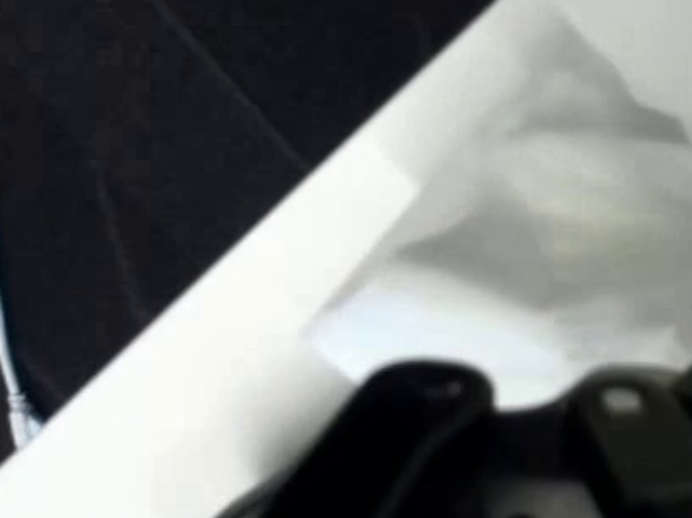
> Calculate the distance from pixel (x=219, y=449) to pixel (x=37, y=412). Give it in mm.
1077
> Calculate the distance from pixel (x=438, y=66) to pixel (x=115, y=103). Give it in mm.
947
> Calculate the distance from pixel (x=47, y=480) to pixel (x=426, y=157). Give it in mm.
102
> is the camera less than 700 millimeters away from pixel (x=115, y=103)
no
> For this image, determine the depth of pixel (x=219, y=449). Give it in mm.
233
> Pixel (x=613, y=476): more than 200 millimeters from the lens or not?
no
